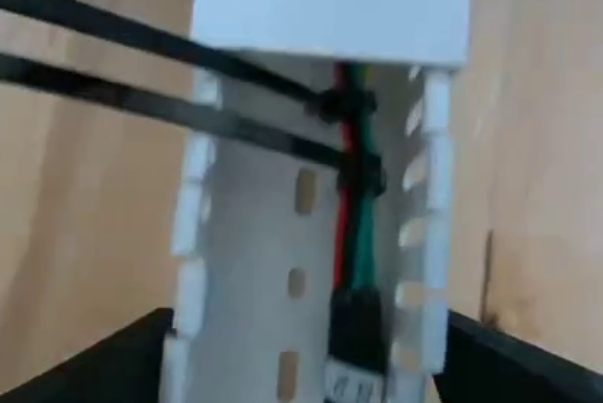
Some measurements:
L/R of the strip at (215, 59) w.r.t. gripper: Left
